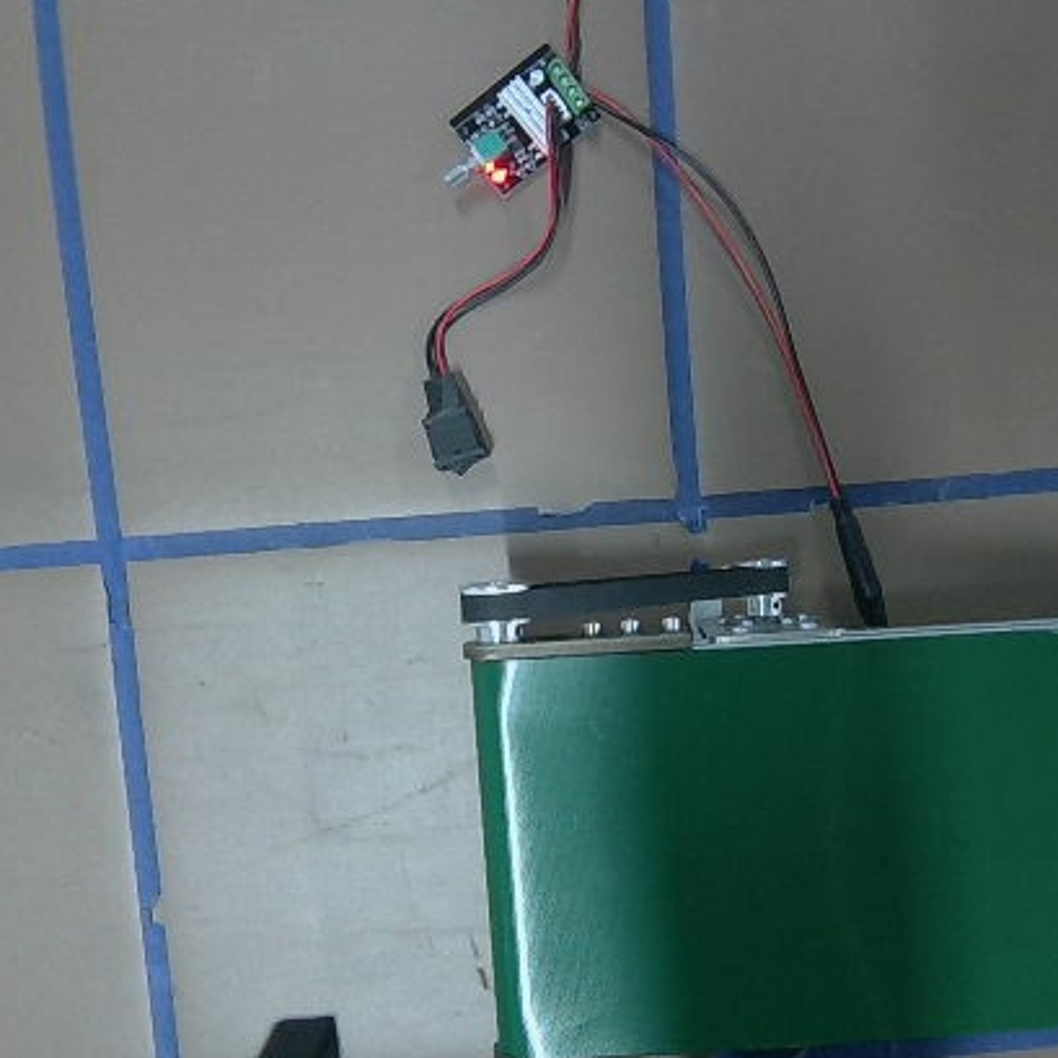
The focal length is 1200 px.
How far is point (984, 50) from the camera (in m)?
0.475
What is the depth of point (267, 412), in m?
0.489
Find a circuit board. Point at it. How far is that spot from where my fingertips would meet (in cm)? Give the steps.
Where the fingertips would meet: pixel (697, 1037), depth ~ 16.0 cm
Circuit board: pixel (503, 125), depth ~ 47.2 cm
Forward = object depth - fingertip depth = 47.2 - 16.0 = 31.2 cm
Right of the fingertips ~ -5.2 cm
Down from the fingertips ~ -24.7 cm
Distance = sqrt(forward**2 + right**2 + down**2) = sqrt(31.2**2 + (-5.2)**2 + (-24.7)**2) = 40.1 cm
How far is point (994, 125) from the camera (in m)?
0.478
